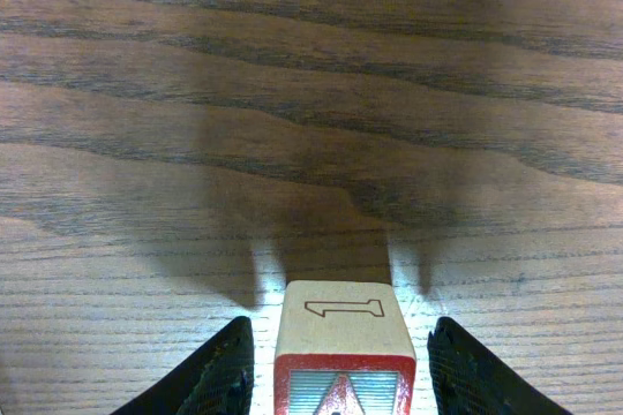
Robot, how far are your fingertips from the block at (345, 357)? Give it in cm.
2.1

